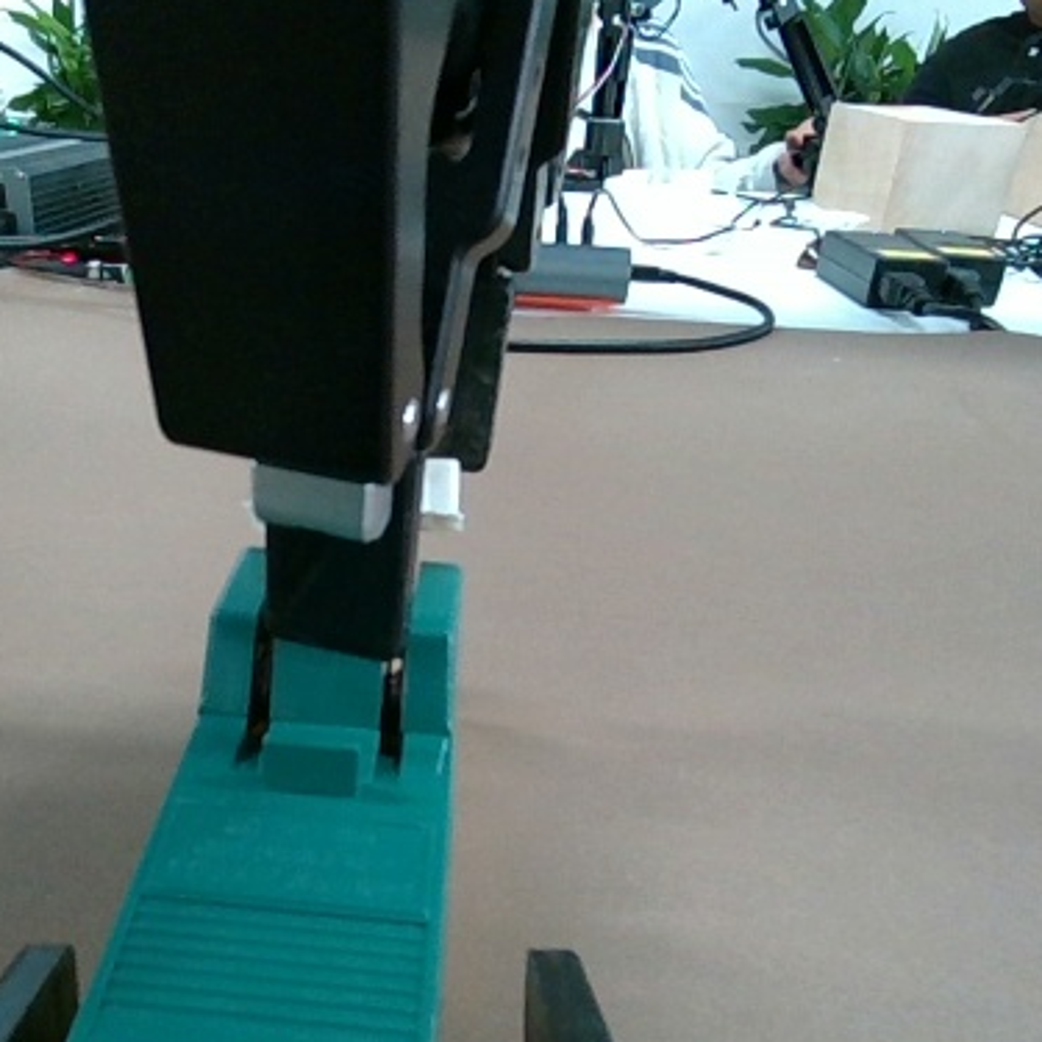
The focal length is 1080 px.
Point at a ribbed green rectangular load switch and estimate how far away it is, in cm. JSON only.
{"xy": [254, 1037], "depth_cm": 12.7}
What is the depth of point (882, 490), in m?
0.37
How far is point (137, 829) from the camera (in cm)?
20.4
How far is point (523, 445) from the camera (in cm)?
39.5
